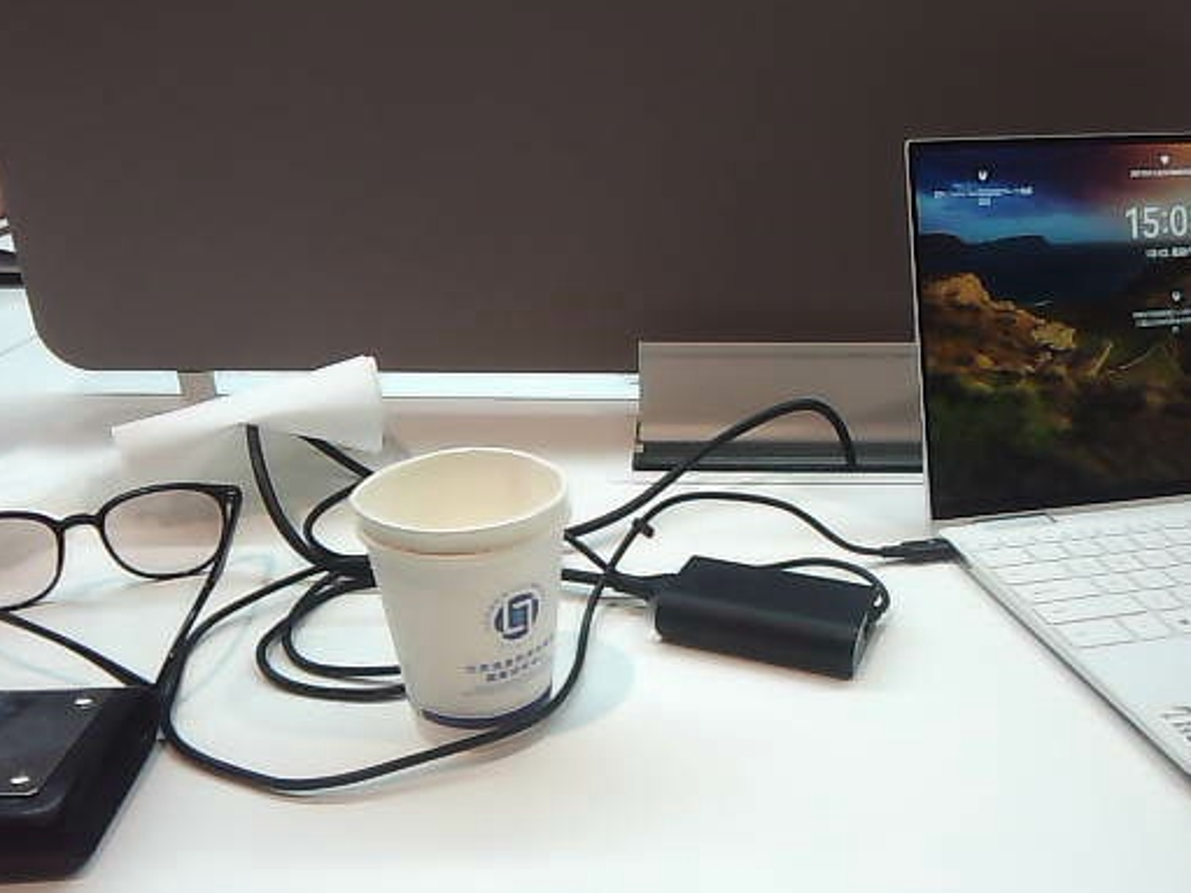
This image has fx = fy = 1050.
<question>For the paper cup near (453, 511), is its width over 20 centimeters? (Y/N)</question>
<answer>N</answer>
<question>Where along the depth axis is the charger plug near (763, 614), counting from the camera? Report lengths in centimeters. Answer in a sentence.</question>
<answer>From the viewpoint of this photo, the charger plug near (763, 614) is 44.6 centimeters away.</answer>
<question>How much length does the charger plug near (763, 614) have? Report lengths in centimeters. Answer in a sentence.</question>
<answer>In the real world, the longest dimension of the charger plug near (763, 614) is about 9.0 centimeters.</answer>
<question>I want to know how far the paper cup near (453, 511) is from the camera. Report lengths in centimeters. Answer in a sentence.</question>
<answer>Along the camera's viewing axis, the paper cup near (453, 511) is 39.9 centimeters out.</answer>
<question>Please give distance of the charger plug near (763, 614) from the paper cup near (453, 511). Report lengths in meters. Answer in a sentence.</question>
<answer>The 3D distance between the charger plug near (763, 614) and the paper cup near (453, 511) comes to 0.136 meters.</answer>
